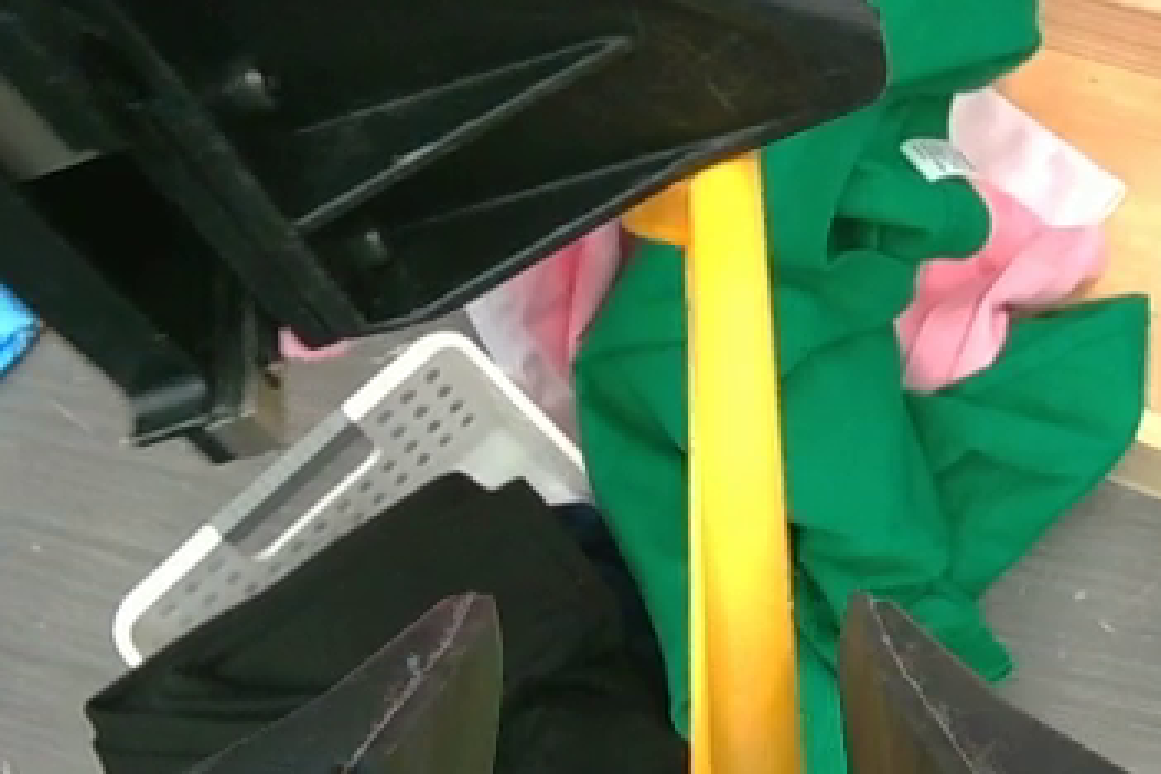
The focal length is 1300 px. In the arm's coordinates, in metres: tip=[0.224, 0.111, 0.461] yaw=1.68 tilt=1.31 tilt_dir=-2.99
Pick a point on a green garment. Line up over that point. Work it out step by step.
Green garment: pixel (917, 491)
Where the gripper would land: (669, 635)
Gap right in the picture ≈ 0.039 m
Gap up in the picture ≈ 0.173 m
Picture right, in the arm's axes = (cos(yaw), sin(yaw)) = (cos(1.68), sin(1.68)) = (-0.109, 0.994)
Picture up, in the arm's axes = (-sin(yaw), cos(yaw)) = (-0.994, -0.109)
Move = gap right · picture right + gap up · picture up = 0.039 · (-0.109, 0.994) + 0.173 · (-0.994, -0.109) = (-0.176, 0.020) m
Target = tip + move = (0.224, 0.111) + (-0.176, 0.020) = (0.048, 0.131) m
Distance to move = √((-0.176)² + 0.020²) = 0.177 m
Lined up before the move (within 0.02 m)? 0.177 ≥ 0.02, so no
